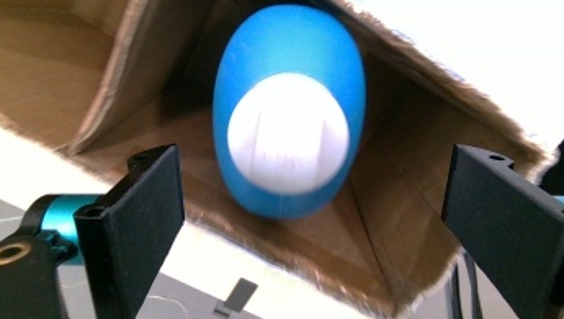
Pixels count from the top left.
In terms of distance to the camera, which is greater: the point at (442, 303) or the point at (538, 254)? The point at (442, 303)
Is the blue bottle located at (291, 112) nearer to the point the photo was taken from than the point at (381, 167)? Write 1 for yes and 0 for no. 1
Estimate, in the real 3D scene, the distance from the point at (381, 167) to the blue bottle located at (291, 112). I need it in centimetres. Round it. 16 cm
